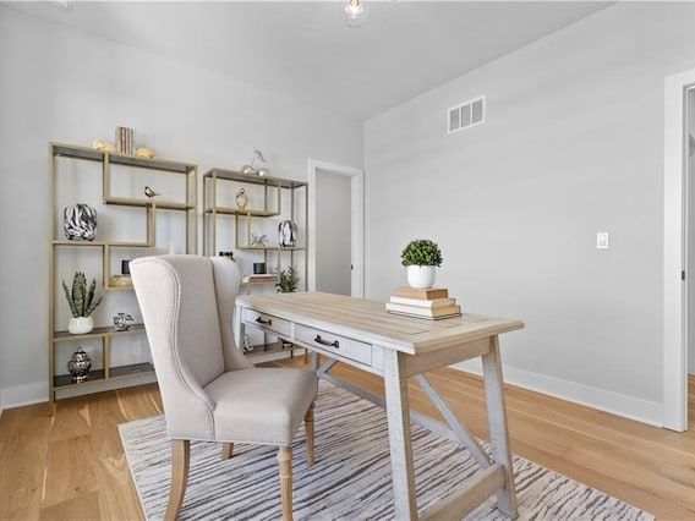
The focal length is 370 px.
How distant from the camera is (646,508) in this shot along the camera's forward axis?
151 centimetres

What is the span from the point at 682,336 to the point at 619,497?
119 cm

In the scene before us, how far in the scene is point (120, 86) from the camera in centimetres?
301

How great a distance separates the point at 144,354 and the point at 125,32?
2520 millimetres

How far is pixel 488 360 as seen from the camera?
1458 millimetres

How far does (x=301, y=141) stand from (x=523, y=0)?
236 cm

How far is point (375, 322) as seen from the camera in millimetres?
1416

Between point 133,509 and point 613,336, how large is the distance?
2.89m

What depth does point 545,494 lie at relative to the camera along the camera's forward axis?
1.59 metres

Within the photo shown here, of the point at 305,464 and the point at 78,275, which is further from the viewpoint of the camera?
the point at 78,275

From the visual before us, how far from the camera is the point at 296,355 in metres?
3.91

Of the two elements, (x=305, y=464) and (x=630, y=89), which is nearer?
(x=305, y=464)

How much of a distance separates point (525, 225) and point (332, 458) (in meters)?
2.28

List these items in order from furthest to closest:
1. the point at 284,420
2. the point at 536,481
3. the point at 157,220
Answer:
the point at 157,220 → the point at 536,481 → the point at 284,420

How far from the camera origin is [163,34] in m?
2.88

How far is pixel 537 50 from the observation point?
2921mm

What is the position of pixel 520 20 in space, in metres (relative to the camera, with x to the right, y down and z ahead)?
(1.25, -1.73, 2.67)

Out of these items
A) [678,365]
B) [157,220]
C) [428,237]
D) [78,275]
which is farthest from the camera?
[428,237]

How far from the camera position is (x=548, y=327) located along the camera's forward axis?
285cm

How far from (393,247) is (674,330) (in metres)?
2.55

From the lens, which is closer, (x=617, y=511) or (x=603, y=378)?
(x=617, y=511)

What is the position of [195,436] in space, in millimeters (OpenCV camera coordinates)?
(-548, 632, 1347)

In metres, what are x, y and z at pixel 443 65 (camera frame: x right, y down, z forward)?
(0.85, -1.73, 3.30)
